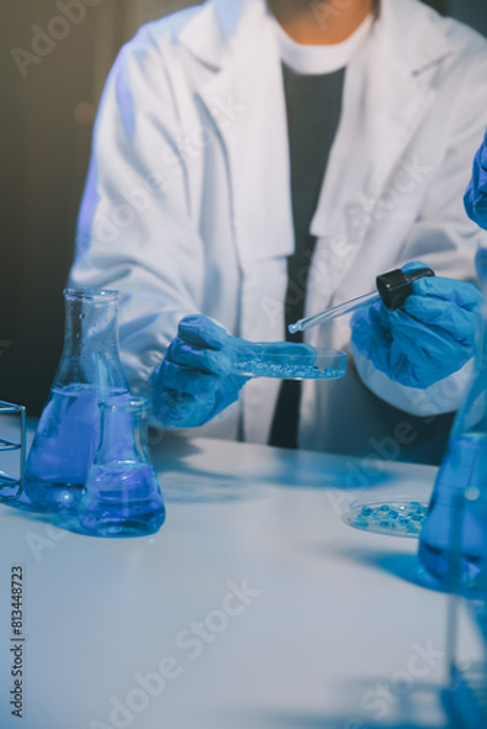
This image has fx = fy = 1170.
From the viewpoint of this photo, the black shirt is 135.8cm away.
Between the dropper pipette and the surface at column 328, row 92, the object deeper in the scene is the surface at column 328, row 92.
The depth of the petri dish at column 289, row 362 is 95.7cm.
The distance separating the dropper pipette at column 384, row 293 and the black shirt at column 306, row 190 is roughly 46.5cm.
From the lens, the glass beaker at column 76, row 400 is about 90.8cm away.
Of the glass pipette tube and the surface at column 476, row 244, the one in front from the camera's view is the glass pipette tube.
